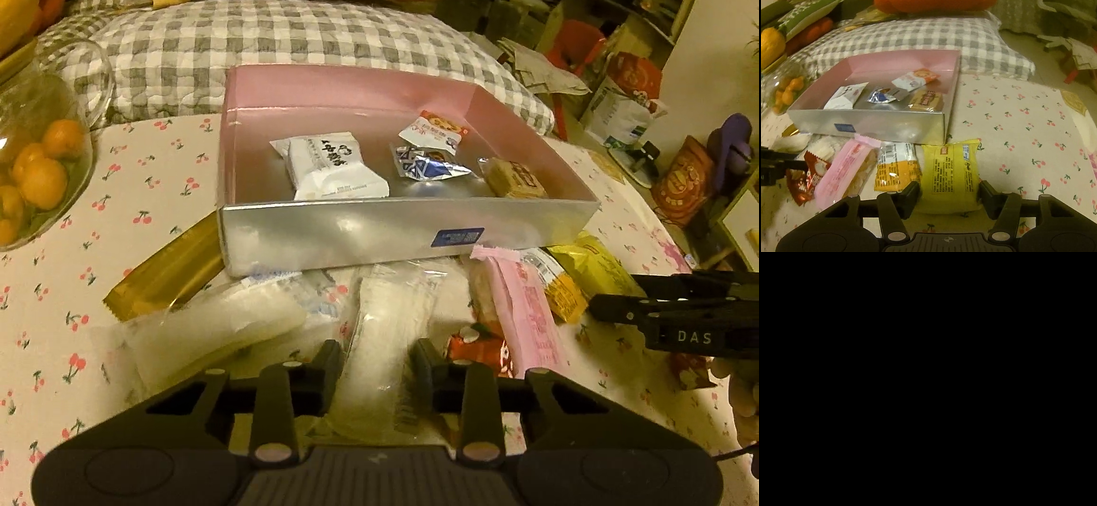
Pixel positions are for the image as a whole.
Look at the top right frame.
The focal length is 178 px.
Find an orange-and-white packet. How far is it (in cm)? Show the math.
Position in the image: (896, 168)
Opposite edges: (876, 167), (919, 167)
Span in the image = 919 - 876 = 43 px
True span ~ 4.6 cm
Depth = focal length * true span / span in the image = 178 * 4.6 / 43 = 19.0 cm
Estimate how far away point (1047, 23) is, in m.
1.36
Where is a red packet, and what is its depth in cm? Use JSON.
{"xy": [809, 178], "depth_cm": 14.3}
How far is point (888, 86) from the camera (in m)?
0.29
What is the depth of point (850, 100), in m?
0.23
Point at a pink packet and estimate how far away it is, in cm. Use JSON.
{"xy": [845, 168], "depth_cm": 15.7}
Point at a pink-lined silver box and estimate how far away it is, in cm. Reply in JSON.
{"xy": [873, 123], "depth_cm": 18.0}
